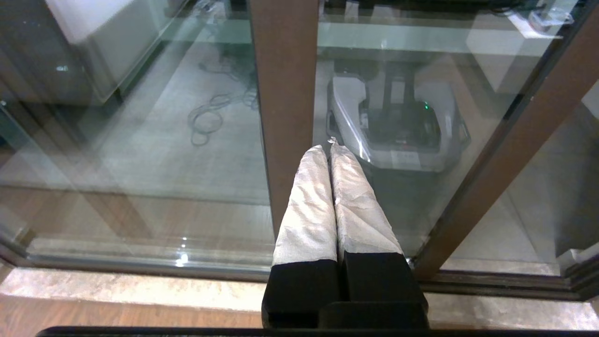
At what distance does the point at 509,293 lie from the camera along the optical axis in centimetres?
71.3

